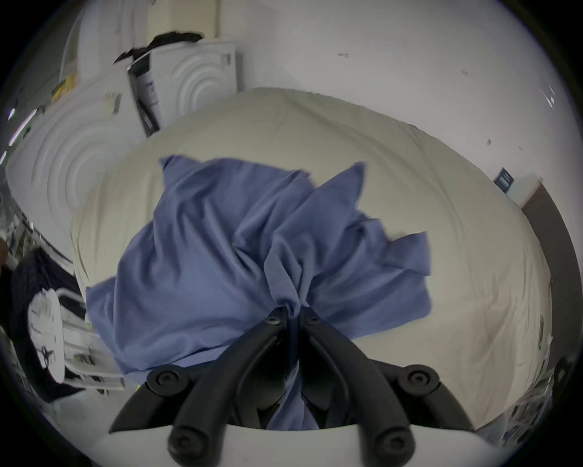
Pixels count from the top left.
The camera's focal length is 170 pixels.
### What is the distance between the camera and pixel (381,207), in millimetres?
approximately 241 millimetres

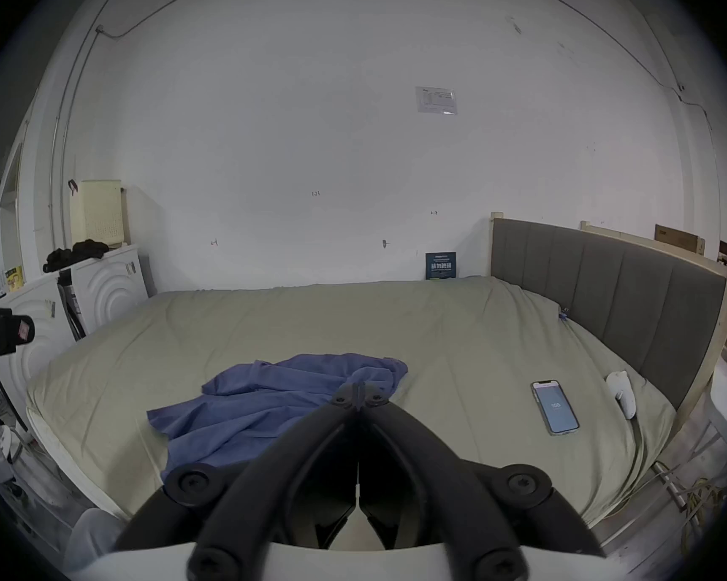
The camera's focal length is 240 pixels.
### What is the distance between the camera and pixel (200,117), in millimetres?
approximately 963 millimetres

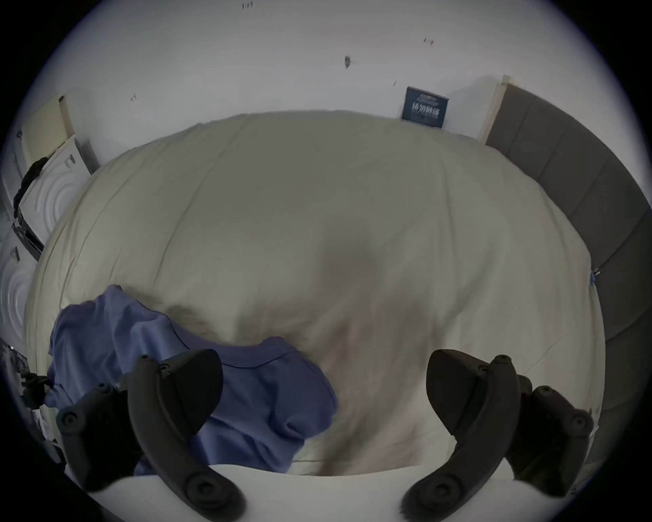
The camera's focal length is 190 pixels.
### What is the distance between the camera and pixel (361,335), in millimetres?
approximately 137 millimetres

